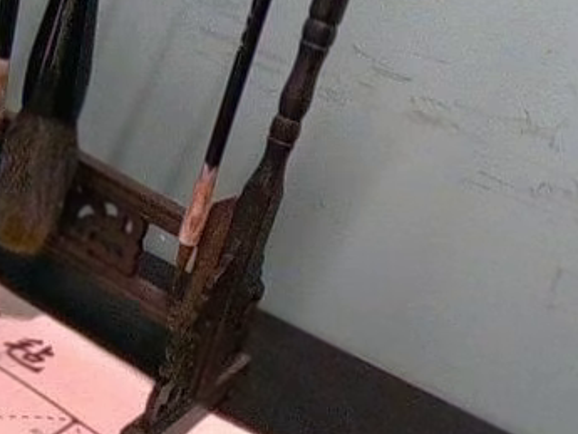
Between the surface at column 156, row 255 and the surface at column 76, row 335, which is further from where the shot was taken?
Answer: surface at column 156, row 255
I'd like to know which is nearer the camera: the surface at column 32, row 109 or the surface at column 305, row 168.
Answer: surface at column 32, row 109
How far is the surface at column 178, row 418 from where the picture was taken (cm)? Digits only.
Answer: 31.0
Give me the depth of the surface at column 290, row 4. Answer in cm. Digits only.
Answer: 40.6
What is the depth value of the surface at column 387, row 223 (cm)? Digits only.
Answer: 41.0
Next, the distance between the surface at column 290, row 4 and the surface at column 305, row 168. Answer in cm. Digits only.
Answer: 9.8
Judging from the image, how far is the surface at column 387, row 223 from the surface at column 156, row 255 (cm)? Digits only.
Answer: 15.9
